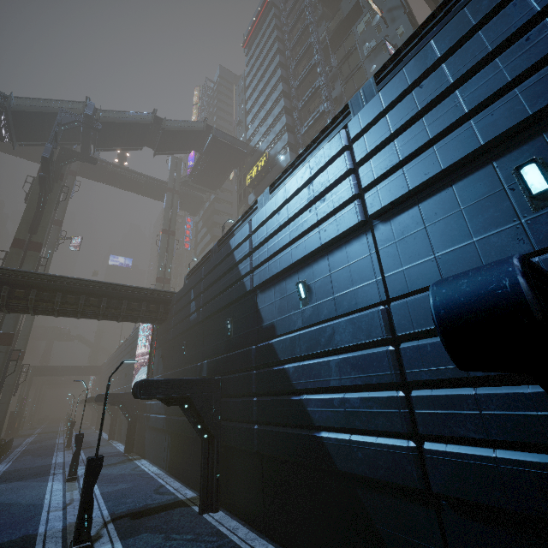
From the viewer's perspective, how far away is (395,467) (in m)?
5.58

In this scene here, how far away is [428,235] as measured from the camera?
6.11m

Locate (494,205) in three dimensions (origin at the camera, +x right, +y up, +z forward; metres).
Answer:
(4.16, 1.28, 5.17)

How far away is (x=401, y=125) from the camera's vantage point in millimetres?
6996

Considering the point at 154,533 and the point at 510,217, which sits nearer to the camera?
the point at 510,217

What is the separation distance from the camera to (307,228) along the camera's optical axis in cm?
941

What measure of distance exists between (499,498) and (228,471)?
9.88 metres

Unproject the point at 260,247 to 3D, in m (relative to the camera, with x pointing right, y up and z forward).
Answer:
(-0.59, 1.20, 12.23)

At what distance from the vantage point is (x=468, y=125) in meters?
5.62

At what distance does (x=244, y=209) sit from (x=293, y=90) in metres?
16.5

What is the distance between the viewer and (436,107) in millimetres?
6285

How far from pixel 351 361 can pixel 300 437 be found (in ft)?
9.55

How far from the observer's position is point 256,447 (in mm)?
9625

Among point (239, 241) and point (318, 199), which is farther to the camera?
point (239, 241)

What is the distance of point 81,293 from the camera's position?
63.4 feet

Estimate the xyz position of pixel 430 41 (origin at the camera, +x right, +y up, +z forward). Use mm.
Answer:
(3841, 5714, 6734)

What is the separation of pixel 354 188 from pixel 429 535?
788 centimetres

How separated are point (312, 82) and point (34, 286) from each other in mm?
36463

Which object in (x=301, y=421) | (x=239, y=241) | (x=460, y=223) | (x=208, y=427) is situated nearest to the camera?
(x=460, y=223)

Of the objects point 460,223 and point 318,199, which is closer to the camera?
point 460,223

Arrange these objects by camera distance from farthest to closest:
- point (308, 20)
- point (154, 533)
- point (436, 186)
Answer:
point (308, 20) > point (154, 533) > point (436, 186)

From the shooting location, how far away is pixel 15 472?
19594 mm

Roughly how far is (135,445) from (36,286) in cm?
1646
